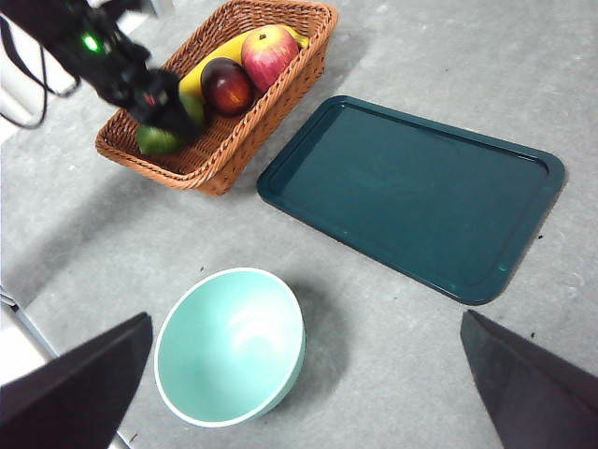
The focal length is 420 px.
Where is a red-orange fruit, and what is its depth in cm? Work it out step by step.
Location: (268, 54)
Endpoints: (248, 72), (288, 32)
Span in pixels = sqrt((288 - 248)^2 + (72 - 32)^2) = 57 px
Physical span: about 6.6 cm
Distance from the camera = focal length * physical span / span in pixels = 420 * 6.6 / 57 = 48.6 cm
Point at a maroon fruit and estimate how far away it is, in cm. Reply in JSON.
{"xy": [226, 84], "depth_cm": 49.1}
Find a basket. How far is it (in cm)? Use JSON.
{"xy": [245, 136], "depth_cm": 43.6}
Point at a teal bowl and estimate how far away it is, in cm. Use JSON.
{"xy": [232, 346], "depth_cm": 37.3}
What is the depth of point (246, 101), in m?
0.505
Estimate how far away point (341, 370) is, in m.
0.337
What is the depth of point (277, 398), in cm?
29.1
